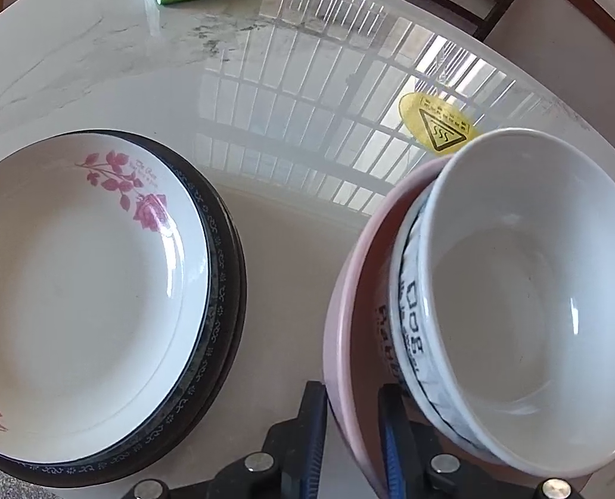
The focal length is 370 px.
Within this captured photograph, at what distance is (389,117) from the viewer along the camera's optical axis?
0.30m

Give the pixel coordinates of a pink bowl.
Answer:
[358,288]

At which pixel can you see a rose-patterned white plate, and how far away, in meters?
(60,300), 0.154 meters

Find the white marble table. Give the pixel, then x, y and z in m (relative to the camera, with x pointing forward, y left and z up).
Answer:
(120,62), at (0.257, 0.165, 0.165)

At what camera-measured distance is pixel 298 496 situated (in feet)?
0.21

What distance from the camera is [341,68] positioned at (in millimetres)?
320

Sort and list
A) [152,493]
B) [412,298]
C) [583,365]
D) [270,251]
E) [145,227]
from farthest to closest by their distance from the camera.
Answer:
[270,251], [145,227], [583,365], [412,298], [152,493]

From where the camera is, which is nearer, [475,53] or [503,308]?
[503,308]

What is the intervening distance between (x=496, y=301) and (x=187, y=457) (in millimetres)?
160

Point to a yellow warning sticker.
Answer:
(438, 124)

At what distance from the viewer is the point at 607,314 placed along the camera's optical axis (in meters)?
0.11

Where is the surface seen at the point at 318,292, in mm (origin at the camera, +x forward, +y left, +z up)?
(210, -6, -25)

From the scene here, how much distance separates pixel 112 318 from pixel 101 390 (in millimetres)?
35

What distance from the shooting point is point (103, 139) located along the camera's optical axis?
17.1 centimetres

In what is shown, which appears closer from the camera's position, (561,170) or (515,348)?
(561,170)

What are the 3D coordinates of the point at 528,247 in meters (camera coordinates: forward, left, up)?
(0.132, -0.091, 0.003)

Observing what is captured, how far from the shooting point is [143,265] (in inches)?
6.85

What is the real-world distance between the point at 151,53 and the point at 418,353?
0.32m

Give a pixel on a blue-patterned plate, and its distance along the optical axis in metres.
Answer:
[215, 264], 0.163 metres

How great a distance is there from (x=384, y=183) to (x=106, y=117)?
0.21 meters

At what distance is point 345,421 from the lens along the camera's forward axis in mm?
94

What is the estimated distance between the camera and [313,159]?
255 millimetres
